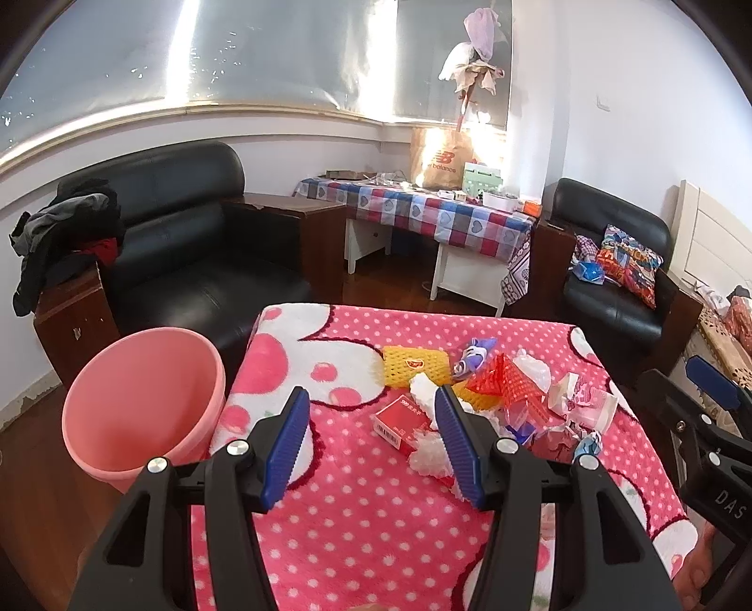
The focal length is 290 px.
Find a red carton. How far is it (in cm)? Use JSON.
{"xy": [399, 423], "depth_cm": 24.8}
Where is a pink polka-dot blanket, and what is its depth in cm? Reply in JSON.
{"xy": [366, 526], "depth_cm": 18.4}
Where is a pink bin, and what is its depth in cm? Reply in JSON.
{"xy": [141, 403], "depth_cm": 30.6}
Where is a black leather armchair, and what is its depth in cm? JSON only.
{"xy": [188, 245], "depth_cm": 86.4}
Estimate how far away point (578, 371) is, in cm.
34.1
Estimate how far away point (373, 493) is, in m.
0.211
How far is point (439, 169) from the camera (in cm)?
146.2
